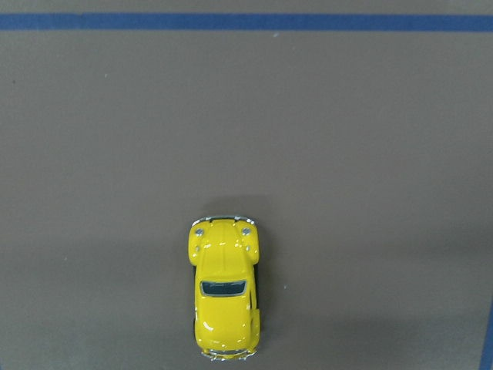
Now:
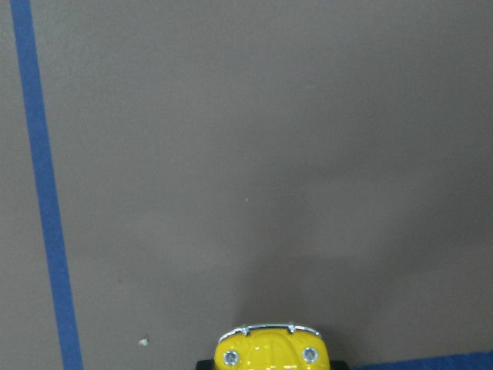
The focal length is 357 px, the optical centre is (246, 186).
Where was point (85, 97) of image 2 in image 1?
[22, 356]
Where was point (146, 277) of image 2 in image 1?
out of view
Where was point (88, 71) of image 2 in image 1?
[23, 342]
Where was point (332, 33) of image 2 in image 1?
[179, 341]
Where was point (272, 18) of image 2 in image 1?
[142, 328]
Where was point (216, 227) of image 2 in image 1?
out of view
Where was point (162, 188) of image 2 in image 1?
out of view
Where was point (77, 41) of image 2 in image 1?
[15, 324]
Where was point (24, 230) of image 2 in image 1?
out of view
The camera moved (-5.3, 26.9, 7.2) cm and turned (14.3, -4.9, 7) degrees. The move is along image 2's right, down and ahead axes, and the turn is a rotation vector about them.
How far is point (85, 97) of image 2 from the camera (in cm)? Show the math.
Same point in image 1: (22, 356)
Lens distortion: small
With the camera's turn undone = (22, 356) rotated by (-14.3, 4.9, -7) degrees = (58, 500)
Parallax in y = 500 − 97 = 403 px
Pixels from centre = 500 − 186 = 314 px
Depth = (focal length × move down − pixels from centre × move ahead) ÷ parallax = (357 × 26.9 − 314 × 7.2) ÷ 403 = (9603.3 − 2260.8) ÷ 403 = 7342.5 ÷ 403 = 18.2 cm
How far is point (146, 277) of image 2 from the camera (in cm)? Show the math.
Same point in image 1: out of view, so can't triangulate
Depth by eye ≈ 18.1 cm
